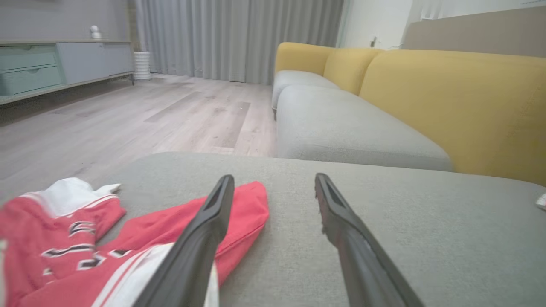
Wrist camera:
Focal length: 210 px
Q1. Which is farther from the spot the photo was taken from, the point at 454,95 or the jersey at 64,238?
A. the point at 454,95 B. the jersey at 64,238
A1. A

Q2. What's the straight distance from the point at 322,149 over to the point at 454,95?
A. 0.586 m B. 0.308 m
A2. A

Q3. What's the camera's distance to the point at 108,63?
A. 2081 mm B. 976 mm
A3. A

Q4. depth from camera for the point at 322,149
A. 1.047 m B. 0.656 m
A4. B

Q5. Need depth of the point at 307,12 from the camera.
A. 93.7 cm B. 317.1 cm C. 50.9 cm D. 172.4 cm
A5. B

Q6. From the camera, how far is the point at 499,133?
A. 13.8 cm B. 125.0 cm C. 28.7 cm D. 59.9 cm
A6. D

